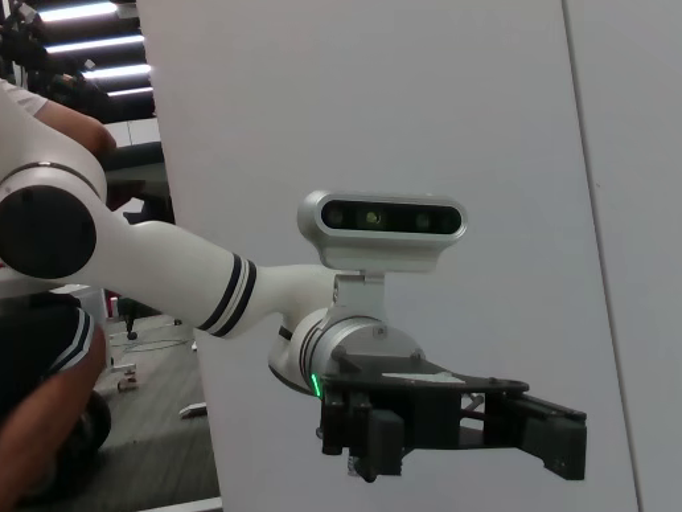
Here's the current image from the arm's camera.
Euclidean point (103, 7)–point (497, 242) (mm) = 5865
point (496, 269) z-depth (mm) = 834
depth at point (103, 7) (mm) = 6057
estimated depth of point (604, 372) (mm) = 849
